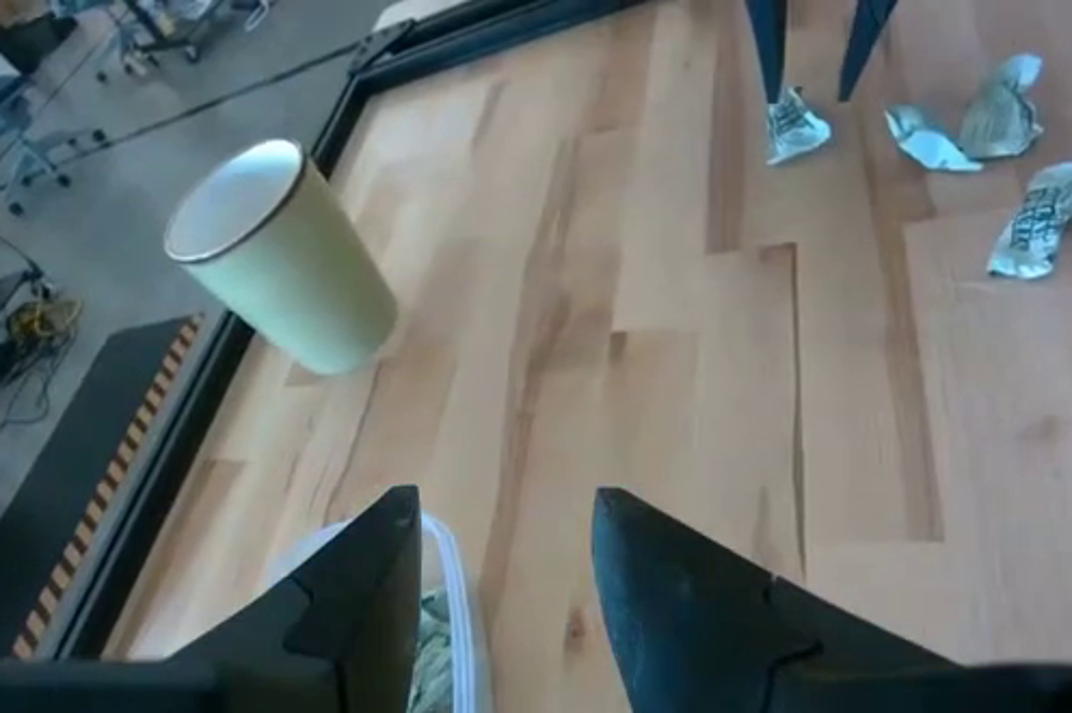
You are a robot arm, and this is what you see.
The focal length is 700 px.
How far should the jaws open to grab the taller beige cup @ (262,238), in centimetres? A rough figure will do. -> 8 centimetres
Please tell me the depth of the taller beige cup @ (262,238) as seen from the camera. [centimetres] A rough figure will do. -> 36 centimetres
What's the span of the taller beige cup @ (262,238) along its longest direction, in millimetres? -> 138 millimetres
